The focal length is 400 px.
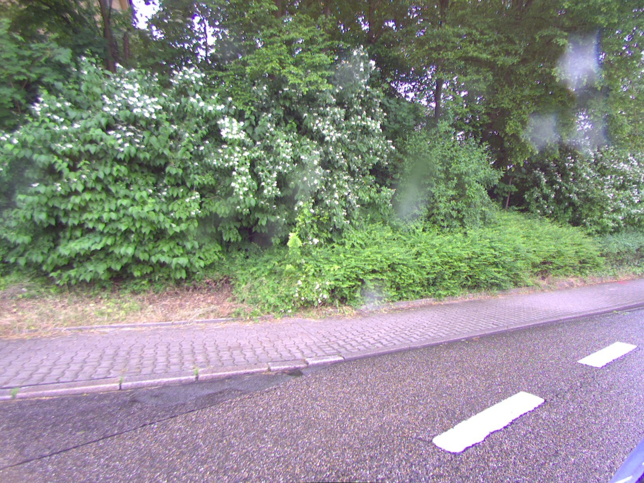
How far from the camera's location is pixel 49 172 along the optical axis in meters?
6.09

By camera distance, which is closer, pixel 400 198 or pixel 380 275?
pixel 380 275

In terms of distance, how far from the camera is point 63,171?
565cm

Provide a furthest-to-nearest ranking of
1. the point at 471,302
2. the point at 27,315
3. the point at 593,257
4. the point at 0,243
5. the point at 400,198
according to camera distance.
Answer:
the point at 593,257
the point at 400,198
the point at 471,302
the point at 0,243
the point at 27,315

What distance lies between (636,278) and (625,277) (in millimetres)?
427

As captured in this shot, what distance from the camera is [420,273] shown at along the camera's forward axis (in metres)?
7.68

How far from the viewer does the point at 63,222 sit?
20.6 ft

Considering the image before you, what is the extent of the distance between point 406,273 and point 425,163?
2.78 metres

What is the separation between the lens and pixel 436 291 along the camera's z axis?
8.15 m

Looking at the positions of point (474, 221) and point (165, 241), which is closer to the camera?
point (165, 241)

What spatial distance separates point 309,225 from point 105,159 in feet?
10.7

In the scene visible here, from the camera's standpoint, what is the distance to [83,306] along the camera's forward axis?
6.21m

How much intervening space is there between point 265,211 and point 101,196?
2485 millimetres

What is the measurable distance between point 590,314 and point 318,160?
5.80m

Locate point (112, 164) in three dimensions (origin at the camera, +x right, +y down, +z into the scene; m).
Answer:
(-3.06, -1.09, 5.98)

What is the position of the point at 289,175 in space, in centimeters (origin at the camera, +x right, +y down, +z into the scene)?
(-56, -110, 697)

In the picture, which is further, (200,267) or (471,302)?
(471,302)

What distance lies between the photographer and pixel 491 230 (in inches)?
349

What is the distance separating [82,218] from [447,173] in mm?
7506

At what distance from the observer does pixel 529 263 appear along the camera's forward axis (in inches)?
374

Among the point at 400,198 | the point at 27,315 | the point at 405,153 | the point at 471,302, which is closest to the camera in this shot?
the point at 27,315

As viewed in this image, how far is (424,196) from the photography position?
913cm

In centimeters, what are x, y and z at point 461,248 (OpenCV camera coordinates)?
(291, 14, 823)
